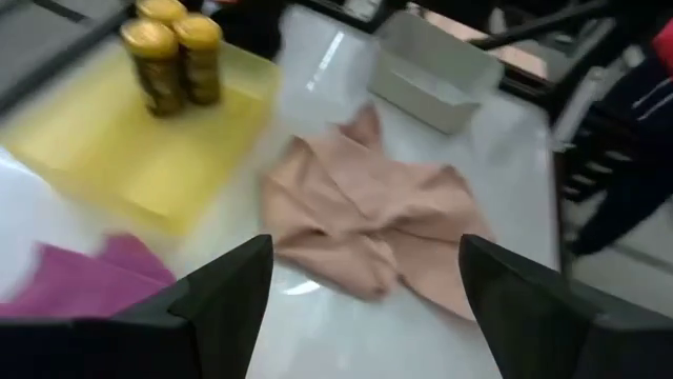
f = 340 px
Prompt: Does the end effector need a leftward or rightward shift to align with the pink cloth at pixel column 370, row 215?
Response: Right.

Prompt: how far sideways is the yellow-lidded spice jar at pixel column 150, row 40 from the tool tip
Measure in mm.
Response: 213 millimeters to the left.

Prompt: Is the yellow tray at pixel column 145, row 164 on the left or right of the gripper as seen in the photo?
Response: Left.

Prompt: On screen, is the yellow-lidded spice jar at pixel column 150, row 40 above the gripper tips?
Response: Yes.

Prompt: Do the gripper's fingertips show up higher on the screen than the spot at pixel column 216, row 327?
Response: Yes.

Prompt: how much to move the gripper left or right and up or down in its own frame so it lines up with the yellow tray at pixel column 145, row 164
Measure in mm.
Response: 245 millimeters to the left, then 52 millimeters down.

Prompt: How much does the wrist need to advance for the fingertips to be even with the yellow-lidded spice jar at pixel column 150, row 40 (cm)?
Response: 29.8 centimeters.

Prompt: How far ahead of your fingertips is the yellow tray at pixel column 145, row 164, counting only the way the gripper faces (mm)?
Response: 299 millimeters.

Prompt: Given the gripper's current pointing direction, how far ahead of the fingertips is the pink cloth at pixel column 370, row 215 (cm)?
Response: 28.0 centimeters.

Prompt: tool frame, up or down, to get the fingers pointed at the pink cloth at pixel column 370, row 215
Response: Down.

